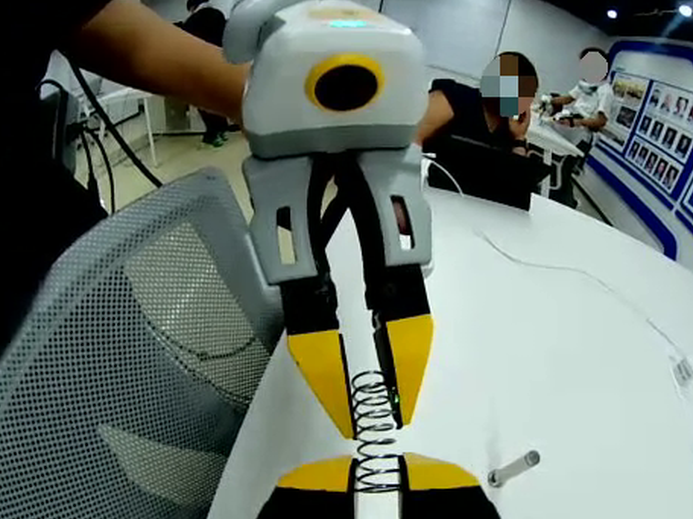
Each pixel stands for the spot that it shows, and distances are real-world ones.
point (208, 439)–point (625, 395) distance: 47 centimetres
lens-to-point (619, 421) distance: 23 centimetres
depth separation point (476, 468) to point (625, 395): 5 centimetres
point (531, 58) farther than point (208, 439) by: 294 centimetres
dist point (619, 421) to point (640, 430): 4 centimetres
depth at point (447, 421): 24 centimetres
point (640, 430) observed depth: 21 centimetres
point (476, 468) / point (531, 58) distance: 482 centimetres
